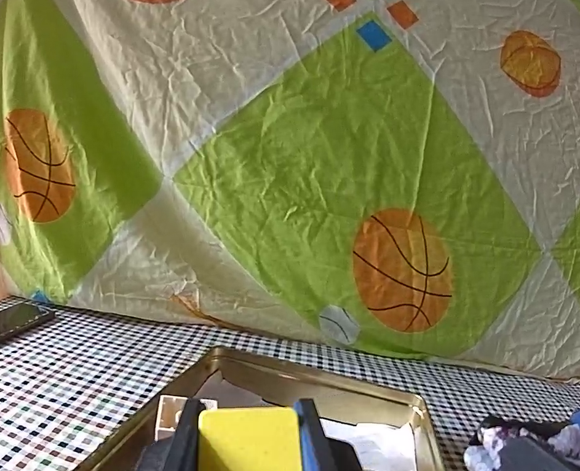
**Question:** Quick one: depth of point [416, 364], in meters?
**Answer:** 0.504m

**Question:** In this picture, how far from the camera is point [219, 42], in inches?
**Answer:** 17.0in

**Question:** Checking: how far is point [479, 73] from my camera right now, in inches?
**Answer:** 18.1in

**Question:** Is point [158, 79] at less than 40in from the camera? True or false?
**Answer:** True

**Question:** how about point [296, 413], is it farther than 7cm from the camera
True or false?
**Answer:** True

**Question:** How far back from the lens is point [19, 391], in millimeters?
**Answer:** 248mm

